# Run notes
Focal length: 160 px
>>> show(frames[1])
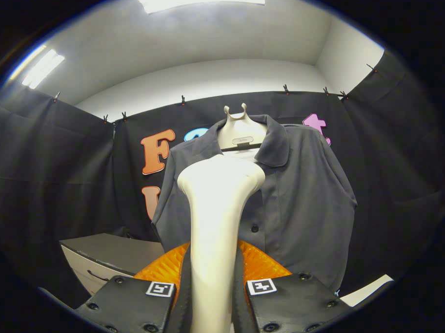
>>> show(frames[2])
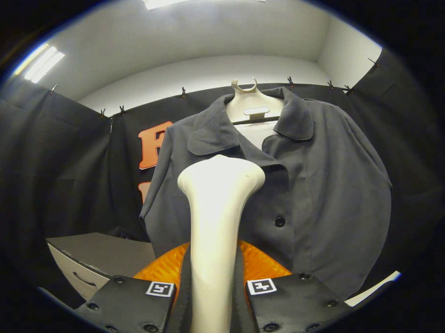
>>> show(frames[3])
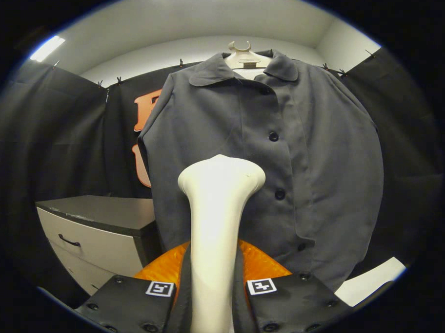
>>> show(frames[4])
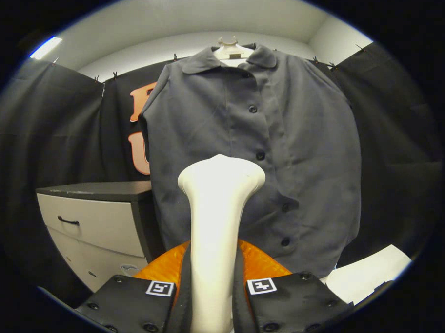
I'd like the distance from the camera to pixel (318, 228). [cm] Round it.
24
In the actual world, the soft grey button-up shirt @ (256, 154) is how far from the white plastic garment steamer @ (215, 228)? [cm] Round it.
19
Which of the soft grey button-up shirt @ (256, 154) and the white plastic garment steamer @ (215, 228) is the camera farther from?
soft grey button-up shirt
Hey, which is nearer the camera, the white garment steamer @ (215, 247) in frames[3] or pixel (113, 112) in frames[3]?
white garment steamer @ (215, 247) in frames[3]
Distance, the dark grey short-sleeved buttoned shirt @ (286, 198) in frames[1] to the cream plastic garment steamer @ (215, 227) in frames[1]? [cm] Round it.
25
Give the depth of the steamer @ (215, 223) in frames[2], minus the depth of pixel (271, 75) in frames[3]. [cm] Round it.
-16
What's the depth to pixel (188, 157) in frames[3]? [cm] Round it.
26
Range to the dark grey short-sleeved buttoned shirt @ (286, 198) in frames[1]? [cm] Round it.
31
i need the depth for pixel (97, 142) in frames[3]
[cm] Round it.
99
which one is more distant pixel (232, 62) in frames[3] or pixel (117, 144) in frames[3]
pixel (117, 144) in frames[3]
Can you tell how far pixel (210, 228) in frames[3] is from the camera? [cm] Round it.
11
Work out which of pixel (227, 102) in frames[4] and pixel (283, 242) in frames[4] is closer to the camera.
pixel (283, 242) in frames[4]
